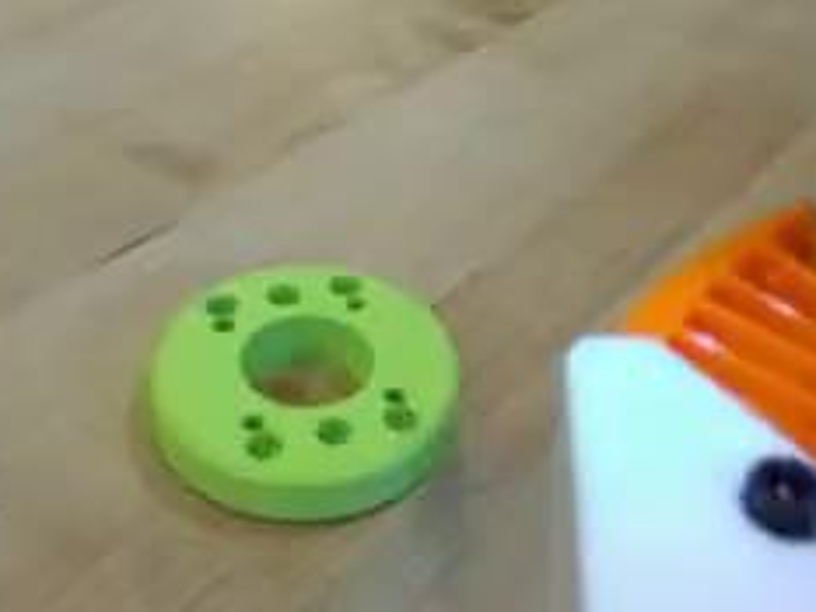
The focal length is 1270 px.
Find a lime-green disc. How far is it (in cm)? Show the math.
Pixel: (299, 393)
Endpoints: (141, 393), (457, 393)
Apparent size = 457 - 141 = 316 px
Real size ≈ 8.8 cm
Distance from the camera = focal length × real size / apparent size = 1270 × 8.8 / 316 = 35.4 cm
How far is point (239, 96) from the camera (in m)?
0.512
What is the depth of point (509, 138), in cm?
51.2
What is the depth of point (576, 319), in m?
0.428
